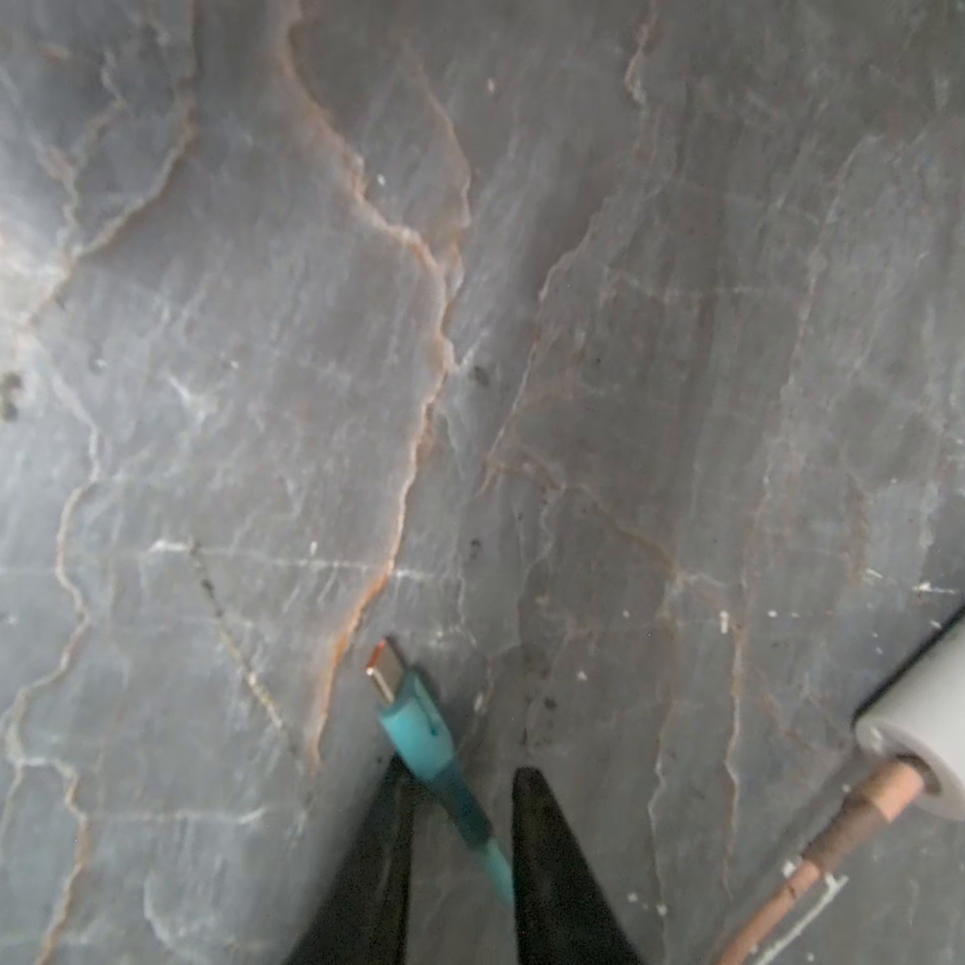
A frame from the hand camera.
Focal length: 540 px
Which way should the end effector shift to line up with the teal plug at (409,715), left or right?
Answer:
left
